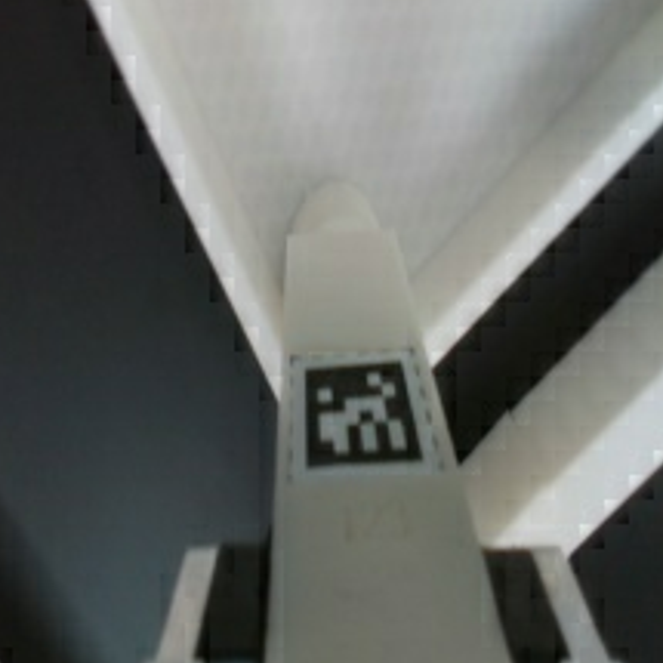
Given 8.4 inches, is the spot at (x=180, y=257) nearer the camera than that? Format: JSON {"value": true}
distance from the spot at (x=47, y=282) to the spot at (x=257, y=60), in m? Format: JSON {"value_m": 0.08}
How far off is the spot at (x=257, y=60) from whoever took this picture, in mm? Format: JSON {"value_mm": 153}
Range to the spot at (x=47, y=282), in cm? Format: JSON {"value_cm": 17}
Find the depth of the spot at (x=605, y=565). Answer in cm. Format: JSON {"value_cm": 22}
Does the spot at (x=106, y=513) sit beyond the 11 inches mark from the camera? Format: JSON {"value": false}
